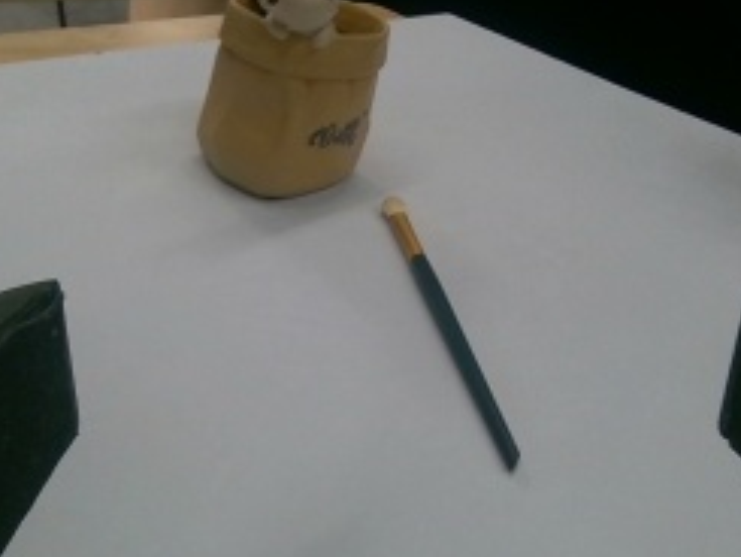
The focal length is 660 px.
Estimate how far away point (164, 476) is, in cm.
18.3
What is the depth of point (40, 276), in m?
0.237
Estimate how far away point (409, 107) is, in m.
0.442
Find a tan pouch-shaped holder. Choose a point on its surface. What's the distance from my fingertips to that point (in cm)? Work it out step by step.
Where the fingertips would meet: at (387, 308), depth ≈ 11.2 cm
Tan pouch-shaped holder: at (282, 128), depth ≈ 28.9 cm
Forward = object depth - fingertip depth = 28.9 - 11.2 = 17.7 cm
Right of the fingertips ≈ -3.0 cm
Down from the fingertips ≈ -7.6 cm
Straight-line distance = √(forward² + right² + down²) = √(17.7² + (-3.0)² + (-7.6)²) = 19.5 cm
